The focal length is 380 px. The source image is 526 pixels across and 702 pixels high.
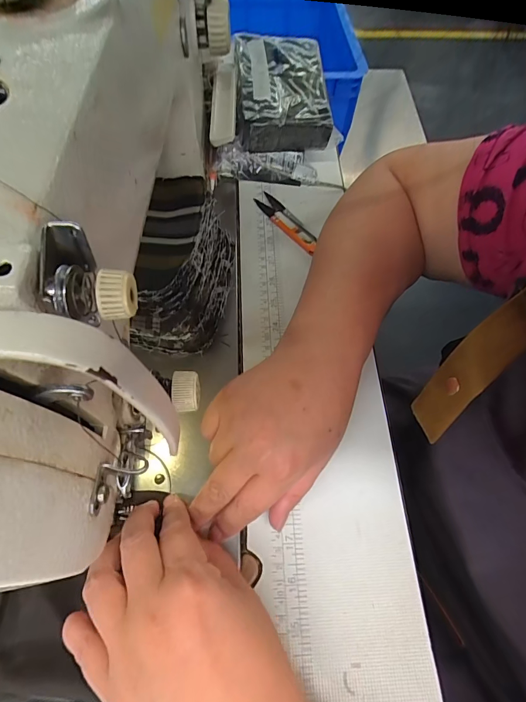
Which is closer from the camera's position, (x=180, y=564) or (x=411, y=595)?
(x=180, y=564)

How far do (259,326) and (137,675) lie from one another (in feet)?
0.828

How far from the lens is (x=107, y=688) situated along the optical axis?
0.621ft

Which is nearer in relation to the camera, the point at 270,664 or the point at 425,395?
the point at 270,664

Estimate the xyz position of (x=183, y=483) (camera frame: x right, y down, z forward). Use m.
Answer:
(-0.061, 0.101, 0.292)

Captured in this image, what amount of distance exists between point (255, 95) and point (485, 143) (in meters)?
0.229

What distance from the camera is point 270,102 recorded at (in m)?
0.391

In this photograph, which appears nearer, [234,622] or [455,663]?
[234,622]

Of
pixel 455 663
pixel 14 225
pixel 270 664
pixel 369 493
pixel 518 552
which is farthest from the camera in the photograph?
pixel 455 663

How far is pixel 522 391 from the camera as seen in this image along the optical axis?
239 mm

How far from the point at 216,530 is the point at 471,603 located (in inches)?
9.89

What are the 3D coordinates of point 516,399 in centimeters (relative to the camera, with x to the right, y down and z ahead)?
(15.8, 3.1, 23.8)

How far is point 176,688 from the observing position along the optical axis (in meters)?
0.177

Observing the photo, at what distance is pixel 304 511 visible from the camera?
11.06 inches

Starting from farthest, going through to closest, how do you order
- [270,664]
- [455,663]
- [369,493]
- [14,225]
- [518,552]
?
1. [455,663]
2. [369,493]
3. [518,552]
4. [270,664]
5. [14,225]

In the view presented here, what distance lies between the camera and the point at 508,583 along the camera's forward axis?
0.237 metres

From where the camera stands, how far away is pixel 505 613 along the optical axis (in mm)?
230

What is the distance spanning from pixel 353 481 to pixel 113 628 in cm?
17.9

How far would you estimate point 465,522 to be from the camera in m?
0.271

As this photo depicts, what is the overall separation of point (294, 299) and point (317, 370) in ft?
0.409

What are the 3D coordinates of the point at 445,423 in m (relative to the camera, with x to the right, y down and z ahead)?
(0.119, 0.047, 0.249)

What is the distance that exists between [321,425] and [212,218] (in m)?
0.192

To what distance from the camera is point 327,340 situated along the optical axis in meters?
0.258
